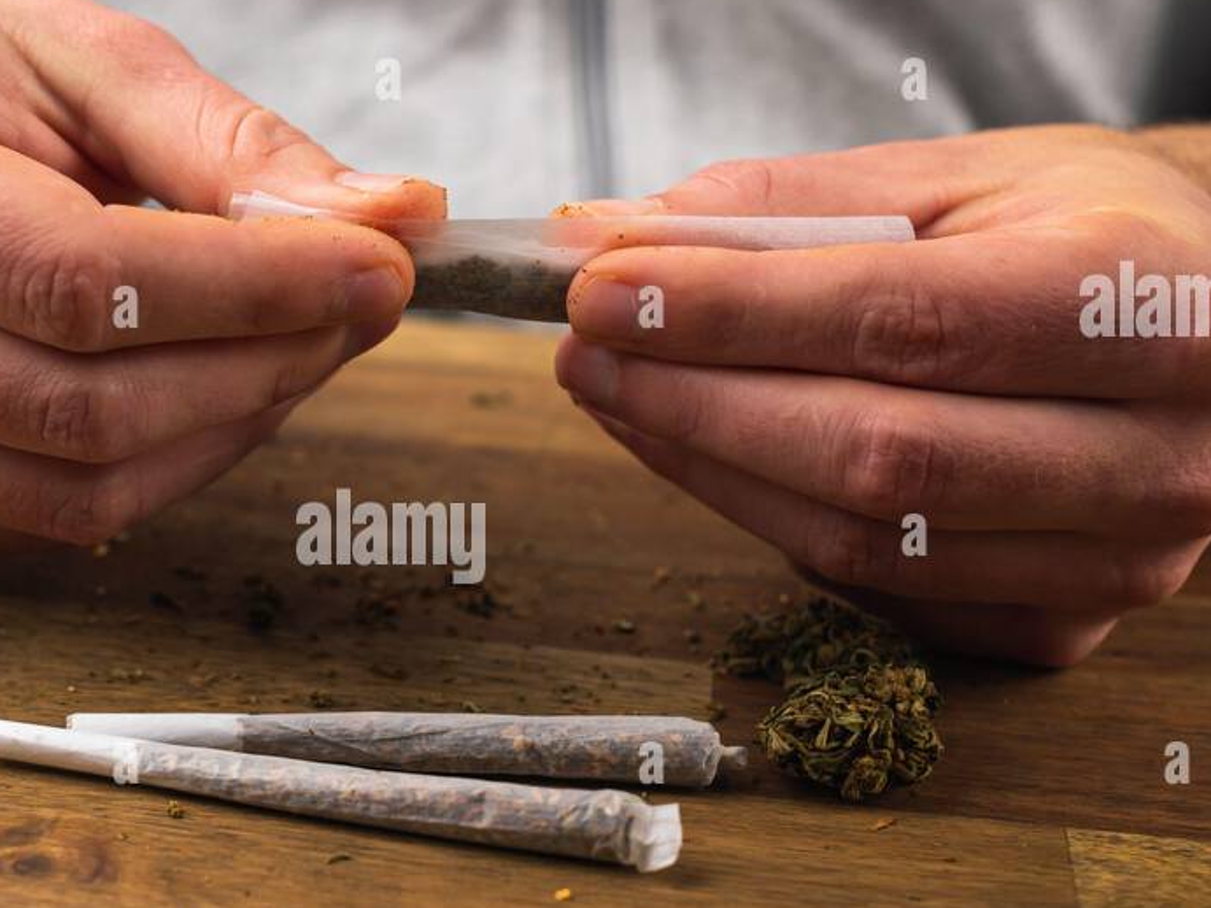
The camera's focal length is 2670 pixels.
[INFO] depth to the rolled cannabis joint at (368, 794): 386 mm
[INFO] line length the cannabis bud at (840, 696) to the rolled cannabis joint at (368, 794): 75 mm
[INFO] the cannabis bud at (840, 696) - width: 27 mm
[INFO] depth to the cannabis bud at (840, 696): 404 mm
